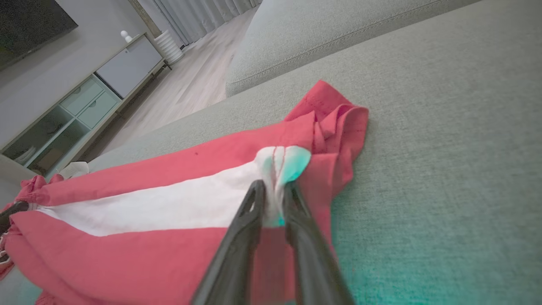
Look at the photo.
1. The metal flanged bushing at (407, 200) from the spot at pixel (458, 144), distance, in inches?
not in the image
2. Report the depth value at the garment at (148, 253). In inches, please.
5 inches
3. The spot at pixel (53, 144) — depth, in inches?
66 inches
